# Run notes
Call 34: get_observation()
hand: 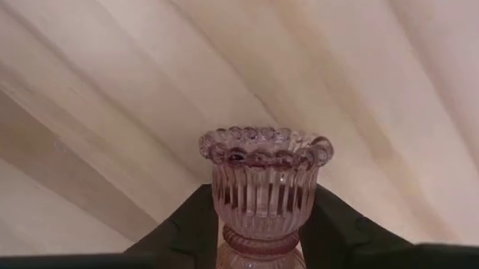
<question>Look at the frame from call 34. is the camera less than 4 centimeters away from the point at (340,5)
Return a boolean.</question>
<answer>false</answer>
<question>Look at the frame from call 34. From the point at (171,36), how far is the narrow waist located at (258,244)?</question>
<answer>roughly 7.1 centimeters</answer>
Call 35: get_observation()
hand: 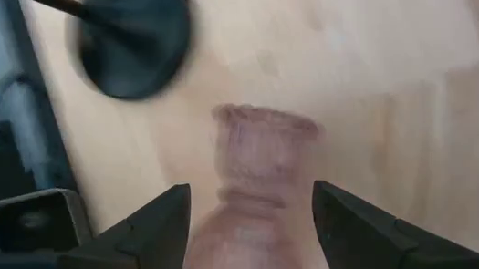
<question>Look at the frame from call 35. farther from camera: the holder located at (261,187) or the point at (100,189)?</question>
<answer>the point at (100,189)</answer>
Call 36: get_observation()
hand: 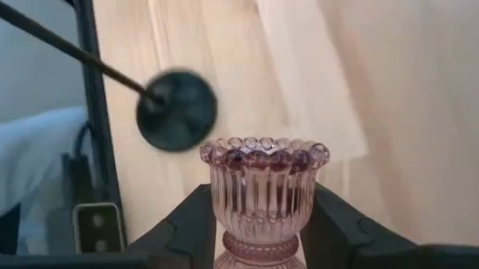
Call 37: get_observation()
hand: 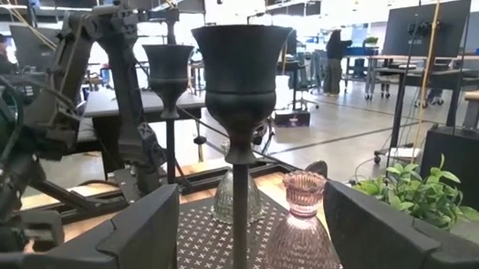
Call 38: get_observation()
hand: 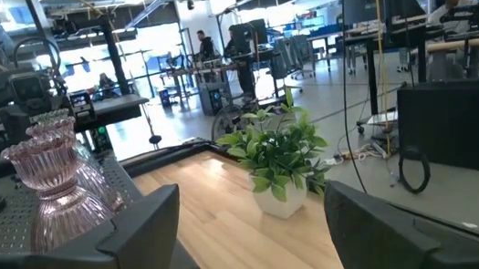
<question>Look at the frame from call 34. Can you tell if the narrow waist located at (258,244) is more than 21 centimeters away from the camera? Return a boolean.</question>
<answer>false</answer>
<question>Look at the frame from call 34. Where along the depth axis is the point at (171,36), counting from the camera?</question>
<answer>roughly 9.6 centimeters</answer>
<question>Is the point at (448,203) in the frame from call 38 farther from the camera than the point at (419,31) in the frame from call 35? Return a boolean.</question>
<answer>true</answer>
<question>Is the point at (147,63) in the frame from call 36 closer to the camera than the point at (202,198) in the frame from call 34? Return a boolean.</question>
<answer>false</answer>
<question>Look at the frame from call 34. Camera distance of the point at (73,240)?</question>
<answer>roughly 11.9 centimeters</answer>
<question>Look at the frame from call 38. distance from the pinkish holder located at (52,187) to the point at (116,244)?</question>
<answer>roughly 14.2 centimeters</answer>
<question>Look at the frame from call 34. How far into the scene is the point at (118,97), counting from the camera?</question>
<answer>roughly 10.1 centimeters</answer>
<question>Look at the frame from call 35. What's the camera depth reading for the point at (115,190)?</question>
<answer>roughly 14.8 centimeters</answer>
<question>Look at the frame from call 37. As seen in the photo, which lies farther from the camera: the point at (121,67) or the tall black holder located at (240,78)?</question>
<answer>the point at (121,67)</answer>
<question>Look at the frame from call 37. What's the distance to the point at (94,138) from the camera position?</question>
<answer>roughly 101.7 centimeters</answer>
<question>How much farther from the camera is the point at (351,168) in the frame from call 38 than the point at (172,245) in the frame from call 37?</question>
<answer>239.6 centimeters</answer>
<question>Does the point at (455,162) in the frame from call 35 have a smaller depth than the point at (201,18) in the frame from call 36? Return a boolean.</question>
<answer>true</answer>
